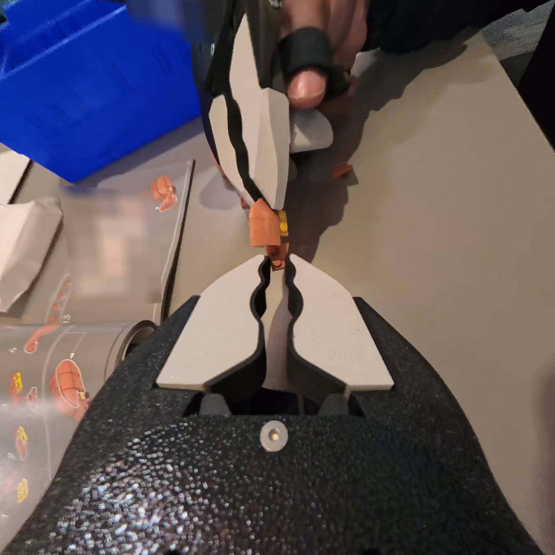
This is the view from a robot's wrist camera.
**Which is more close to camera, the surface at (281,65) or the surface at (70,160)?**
surface at (281,65)

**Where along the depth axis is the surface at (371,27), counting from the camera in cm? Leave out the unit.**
18.9

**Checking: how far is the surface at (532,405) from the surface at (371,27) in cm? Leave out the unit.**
28.5

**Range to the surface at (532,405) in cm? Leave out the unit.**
12.4

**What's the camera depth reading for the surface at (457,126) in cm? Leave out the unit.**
19.7

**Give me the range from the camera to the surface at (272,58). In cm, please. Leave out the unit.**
11.3

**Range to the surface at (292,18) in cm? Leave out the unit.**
12.8

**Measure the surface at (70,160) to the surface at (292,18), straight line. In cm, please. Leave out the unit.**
28.9

